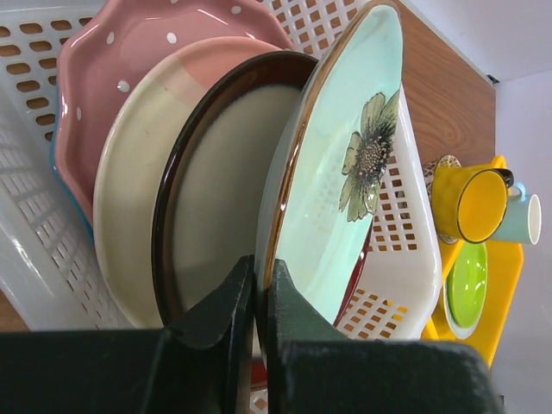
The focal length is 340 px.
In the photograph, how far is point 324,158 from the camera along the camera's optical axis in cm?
18.0

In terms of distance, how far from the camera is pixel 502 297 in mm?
611

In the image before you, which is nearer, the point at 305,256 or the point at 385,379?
the point at 385,379

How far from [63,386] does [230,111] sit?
154 millimetres

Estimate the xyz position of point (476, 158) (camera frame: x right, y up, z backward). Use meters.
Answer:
(0.391, 0.103, -0.669)

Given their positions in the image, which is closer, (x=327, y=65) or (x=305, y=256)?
(x=327, y=65)

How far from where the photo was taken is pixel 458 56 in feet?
1.991

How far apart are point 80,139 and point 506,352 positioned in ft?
3.061

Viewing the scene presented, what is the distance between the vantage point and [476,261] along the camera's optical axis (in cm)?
55.4

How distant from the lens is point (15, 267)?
0.103 meters

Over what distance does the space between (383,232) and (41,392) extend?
30.5 centimetres

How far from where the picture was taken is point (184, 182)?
0.154 m

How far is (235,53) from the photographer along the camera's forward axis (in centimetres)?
19.2

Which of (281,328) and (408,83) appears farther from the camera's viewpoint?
(408,83)

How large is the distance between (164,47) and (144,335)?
20.2cm

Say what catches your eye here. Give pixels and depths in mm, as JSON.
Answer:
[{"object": "dark red-rimmed bowl", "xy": [216, 190], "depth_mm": 167}, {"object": "pink dotted plate", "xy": [129, 60], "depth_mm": 184}, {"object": "cream-pink plate", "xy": [121, 181], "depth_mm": 158}]

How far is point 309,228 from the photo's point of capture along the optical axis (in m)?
0.183

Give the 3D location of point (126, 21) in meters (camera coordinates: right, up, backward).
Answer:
(-0.083, 0.100, -0.178)
